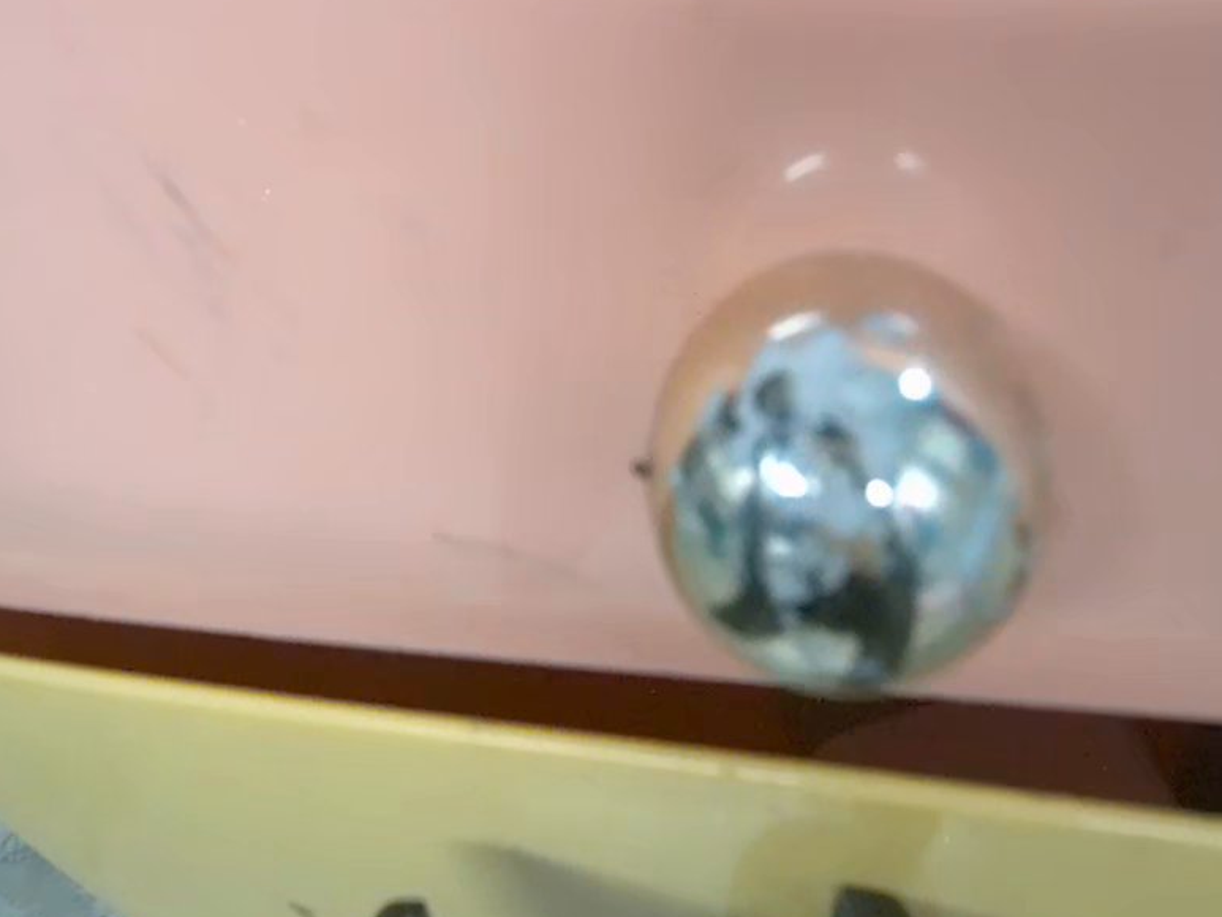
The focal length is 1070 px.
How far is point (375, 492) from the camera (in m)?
0.08
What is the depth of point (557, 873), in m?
0.10
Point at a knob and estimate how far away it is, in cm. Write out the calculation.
Pixel: (848, 443)
Edges: (661, 551), (1026, 395)
Size in the image = sqrt((1026 - 661)**2 + (551 - 395)**2) = 397 px
Physical size ~ 2.1 cm
Depth = focal length * physical size / size in the image = 1070 * 2.1 / 397 = 5.7 cm
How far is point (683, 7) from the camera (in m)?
0.05
